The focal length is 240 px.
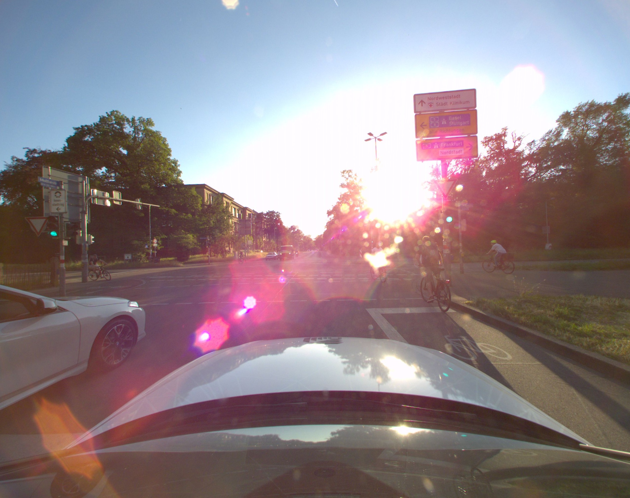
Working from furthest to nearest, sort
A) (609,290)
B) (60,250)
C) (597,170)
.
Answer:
1. (60,250)
2. (597,170)
3. (609,290)

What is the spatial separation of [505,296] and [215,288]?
10.1 m

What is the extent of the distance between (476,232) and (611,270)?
28.0m

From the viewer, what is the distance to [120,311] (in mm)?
3247

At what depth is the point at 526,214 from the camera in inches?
1458

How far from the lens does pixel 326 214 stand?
54450 millimetres

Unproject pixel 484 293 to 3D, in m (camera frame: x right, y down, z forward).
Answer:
(4.79, 1.33, 6.85)

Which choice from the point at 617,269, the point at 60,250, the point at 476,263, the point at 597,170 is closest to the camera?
the point at 617,269

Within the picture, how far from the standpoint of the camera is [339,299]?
7103mm

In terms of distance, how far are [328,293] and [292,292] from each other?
51.1 inches

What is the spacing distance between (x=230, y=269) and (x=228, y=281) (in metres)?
8.22

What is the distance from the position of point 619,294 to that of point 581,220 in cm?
4188

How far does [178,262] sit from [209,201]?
1888cm

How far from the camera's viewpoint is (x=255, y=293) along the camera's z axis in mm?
8315

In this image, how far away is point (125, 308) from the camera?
335cm

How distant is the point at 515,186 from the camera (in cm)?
3891

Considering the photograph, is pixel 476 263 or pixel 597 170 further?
pixel 597 170

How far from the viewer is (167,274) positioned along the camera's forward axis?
18247 millimetres

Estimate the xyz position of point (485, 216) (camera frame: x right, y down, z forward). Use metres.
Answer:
(23.70, -4.43, 33.70)

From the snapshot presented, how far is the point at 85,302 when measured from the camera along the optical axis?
2.90 m

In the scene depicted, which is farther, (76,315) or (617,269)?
(617,269)

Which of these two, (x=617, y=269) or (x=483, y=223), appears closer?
(x=617, y=269)

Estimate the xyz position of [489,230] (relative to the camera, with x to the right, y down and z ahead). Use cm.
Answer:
(2544, -252, 3524)
